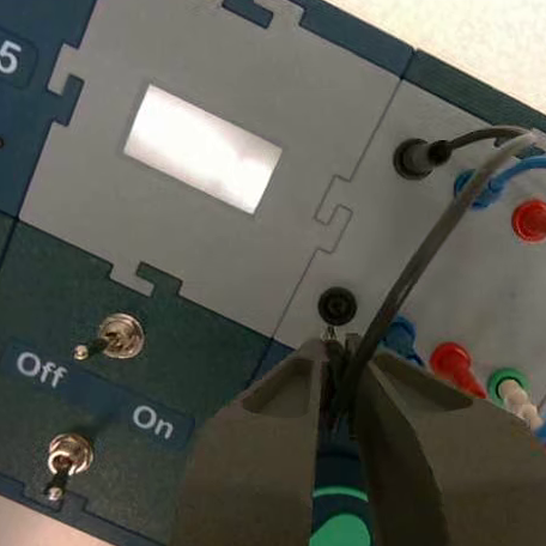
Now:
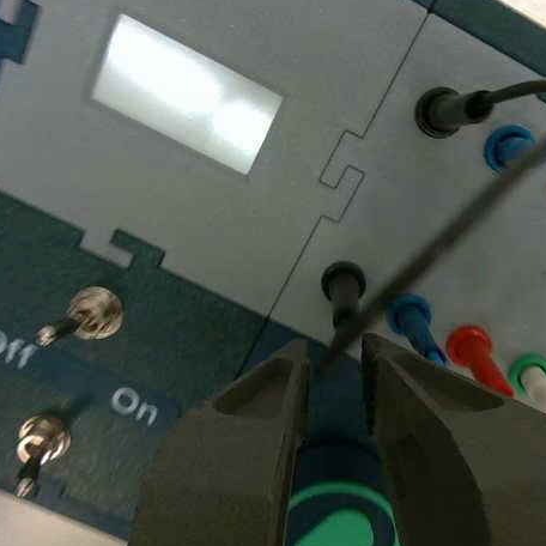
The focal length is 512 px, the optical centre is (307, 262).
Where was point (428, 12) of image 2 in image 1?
[400, 79]
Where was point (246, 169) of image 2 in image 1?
[252, 209]
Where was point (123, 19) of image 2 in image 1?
[151, 89]
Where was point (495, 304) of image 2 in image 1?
[471, 323]
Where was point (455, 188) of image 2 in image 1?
[430, 222]
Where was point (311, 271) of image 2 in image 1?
[309, 296]
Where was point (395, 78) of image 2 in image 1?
[375, 132]
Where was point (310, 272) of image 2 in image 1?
[308, 297]
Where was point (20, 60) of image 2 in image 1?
[67, 123]
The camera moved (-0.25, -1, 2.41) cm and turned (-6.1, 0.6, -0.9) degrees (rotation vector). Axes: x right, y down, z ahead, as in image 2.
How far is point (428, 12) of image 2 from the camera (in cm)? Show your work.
Same point in image 1: (400, 79)
Lens distortion: small
Without the rotation = (400, 79) rotated by (6.1, -0.6, 0.9) degrees = (402, 17)
Disparity in x = 402 - 428 = -26 px
Pixels from centre = 402 - 307 = 95 px
Depth = (focal length * move right - pixels from centre * move ahead) / disparity = (512 * (-0.25) - 95 * 2.41) / (-26) = (-128 - 228.95) / (-26) = -356.95 / (-26) = 13.7 cm
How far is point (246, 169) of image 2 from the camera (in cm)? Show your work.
Same point in image 1: (252, 209)
Lens distortion: small
Without the rotation = (252, 209) rotated by (6.1, -0.6, 0.9) degrees = (247, 152)
Disparity in y = 152 - 169 = -17 px
Pixels from centre = 152 - 262 = -110 px
Depth = (focal length * move down - pixels from centre * move ahead) / disparity = (512 * (-1) - (-110) * 2.41) / (-17) = (-512 - (-265.1)) / (-17) = -246.9 / (-17) = 14.5 cm
